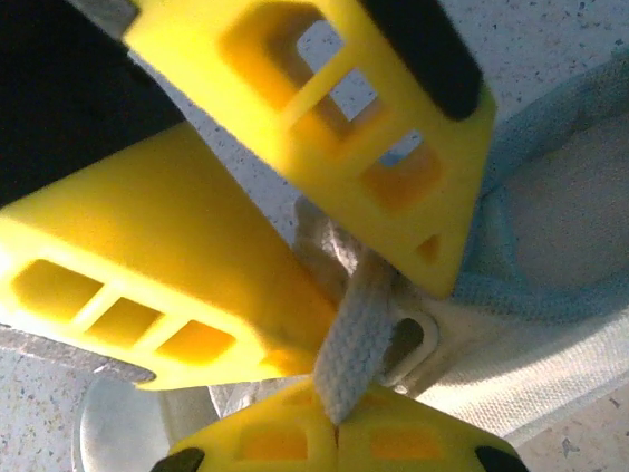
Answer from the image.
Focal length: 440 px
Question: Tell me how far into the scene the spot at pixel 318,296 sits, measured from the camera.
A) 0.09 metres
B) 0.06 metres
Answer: A

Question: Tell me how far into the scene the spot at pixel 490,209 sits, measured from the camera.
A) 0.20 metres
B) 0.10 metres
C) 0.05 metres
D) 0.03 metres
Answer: B

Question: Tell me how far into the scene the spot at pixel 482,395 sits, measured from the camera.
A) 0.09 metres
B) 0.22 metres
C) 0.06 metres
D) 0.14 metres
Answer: A

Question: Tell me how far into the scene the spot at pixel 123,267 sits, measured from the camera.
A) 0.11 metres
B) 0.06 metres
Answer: B

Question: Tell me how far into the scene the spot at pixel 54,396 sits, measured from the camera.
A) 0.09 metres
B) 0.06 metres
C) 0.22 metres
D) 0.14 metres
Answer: C

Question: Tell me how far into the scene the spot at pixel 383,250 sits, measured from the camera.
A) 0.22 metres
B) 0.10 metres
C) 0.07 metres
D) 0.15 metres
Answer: C

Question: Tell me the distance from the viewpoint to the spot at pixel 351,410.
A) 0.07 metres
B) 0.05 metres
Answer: A

